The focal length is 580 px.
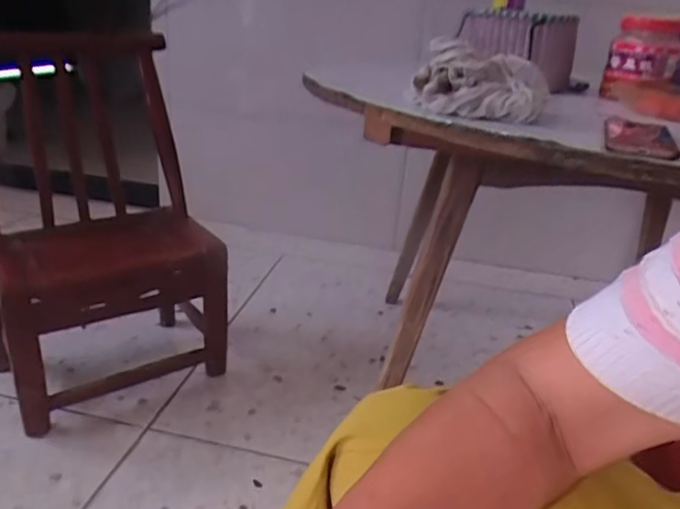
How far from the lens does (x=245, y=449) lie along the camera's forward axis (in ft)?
3.380

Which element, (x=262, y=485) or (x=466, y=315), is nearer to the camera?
(x=262, y=485)

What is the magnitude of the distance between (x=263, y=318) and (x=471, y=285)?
2.008 ft

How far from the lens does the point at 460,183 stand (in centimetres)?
86.3

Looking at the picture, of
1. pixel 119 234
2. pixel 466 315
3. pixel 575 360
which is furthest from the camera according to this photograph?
pixel 466 315

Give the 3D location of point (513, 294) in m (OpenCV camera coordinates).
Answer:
(0.508, 0.117, 1.697)

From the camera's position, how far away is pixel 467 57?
0.708 meters

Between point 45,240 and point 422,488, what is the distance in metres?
1.061

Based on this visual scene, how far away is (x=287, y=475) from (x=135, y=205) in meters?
1.520

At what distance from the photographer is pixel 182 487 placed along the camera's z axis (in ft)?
3.076

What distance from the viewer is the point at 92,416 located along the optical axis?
107.4cm

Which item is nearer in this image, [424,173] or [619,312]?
[619,312]

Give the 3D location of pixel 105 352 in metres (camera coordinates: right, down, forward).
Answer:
(-0.539, 0.227, 1.334)

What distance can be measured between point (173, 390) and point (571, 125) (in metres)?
0.938

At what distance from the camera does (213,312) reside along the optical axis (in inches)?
46.49

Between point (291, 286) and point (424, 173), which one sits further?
point (424, 173)

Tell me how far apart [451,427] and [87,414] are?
3.112 feet

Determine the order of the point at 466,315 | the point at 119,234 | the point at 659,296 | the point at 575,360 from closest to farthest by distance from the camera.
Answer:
the point at 659,296 < the point at 575,360 < the point at 119,234 < the point at 466,315

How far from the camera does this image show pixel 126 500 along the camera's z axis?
0.901 metres

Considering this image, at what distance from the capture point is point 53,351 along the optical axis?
1.267m

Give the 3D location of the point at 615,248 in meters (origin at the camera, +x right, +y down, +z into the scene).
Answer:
(0.852, -0.018, 1.792)

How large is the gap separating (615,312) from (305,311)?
1235 mm

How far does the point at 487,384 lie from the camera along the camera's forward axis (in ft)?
1.092
